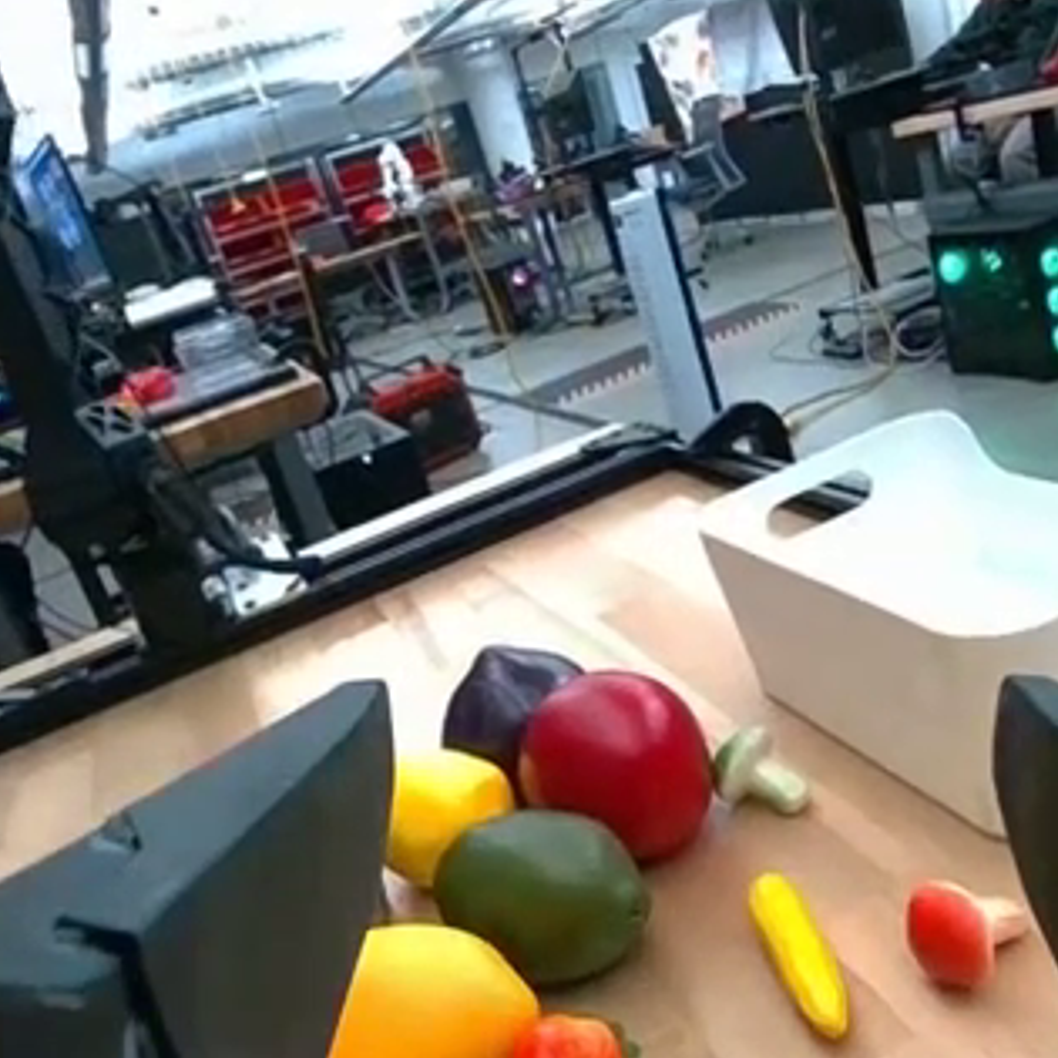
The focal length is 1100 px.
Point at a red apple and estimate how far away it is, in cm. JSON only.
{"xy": [612, 760], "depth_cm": 37.6}
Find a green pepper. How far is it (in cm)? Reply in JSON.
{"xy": [542, 888], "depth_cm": 33.4}
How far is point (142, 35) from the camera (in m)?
4.43
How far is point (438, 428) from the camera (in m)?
3.95
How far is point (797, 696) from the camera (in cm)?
44.3
